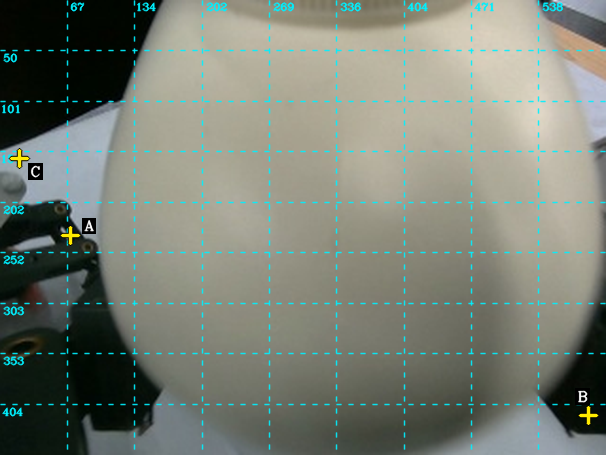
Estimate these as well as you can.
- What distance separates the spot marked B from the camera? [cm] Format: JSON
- {"answer_cm": 7.1}
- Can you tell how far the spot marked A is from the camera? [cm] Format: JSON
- {"answer_cm": 20.5}
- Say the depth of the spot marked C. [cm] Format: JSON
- {"answer_cm": 30.4}
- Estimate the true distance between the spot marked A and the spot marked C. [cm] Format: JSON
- {"answer_cm": 14.8}
